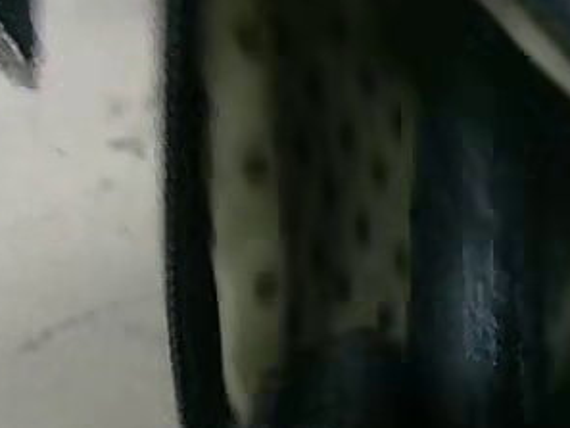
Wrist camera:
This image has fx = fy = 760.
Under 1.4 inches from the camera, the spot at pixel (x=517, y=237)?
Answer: no
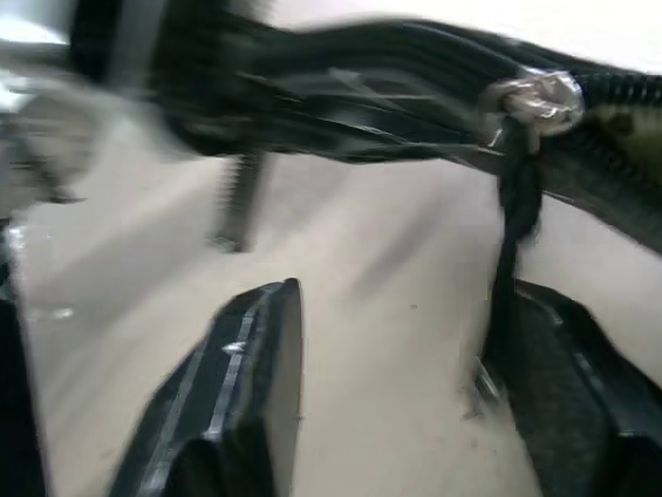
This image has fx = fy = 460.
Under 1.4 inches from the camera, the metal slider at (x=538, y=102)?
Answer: no
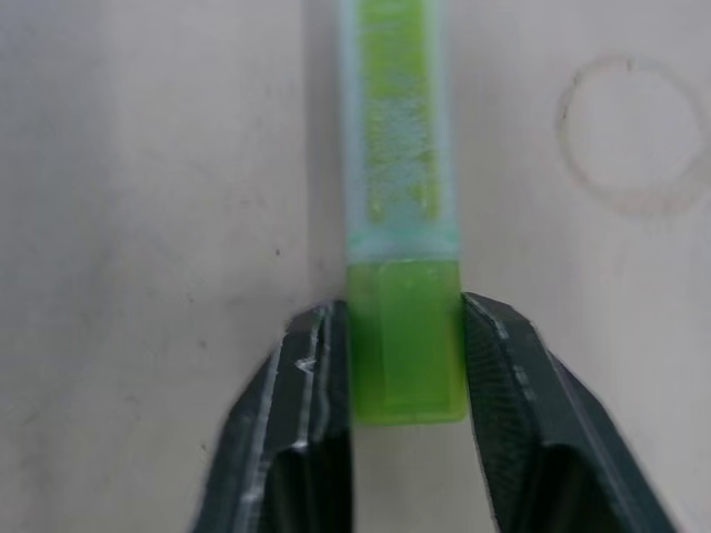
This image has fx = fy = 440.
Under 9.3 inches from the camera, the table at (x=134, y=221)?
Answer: yes
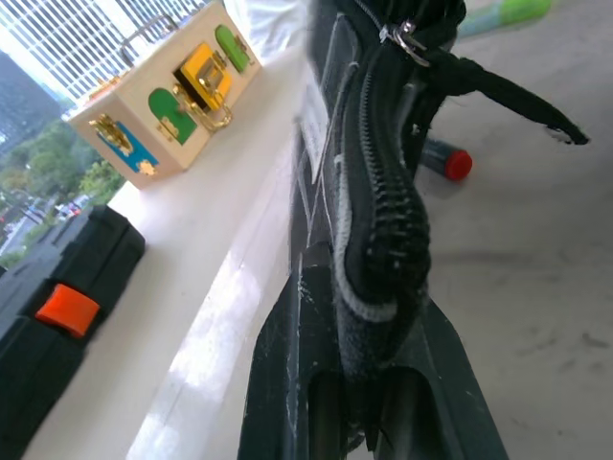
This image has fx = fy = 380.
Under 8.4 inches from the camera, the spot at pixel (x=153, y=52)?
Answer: no
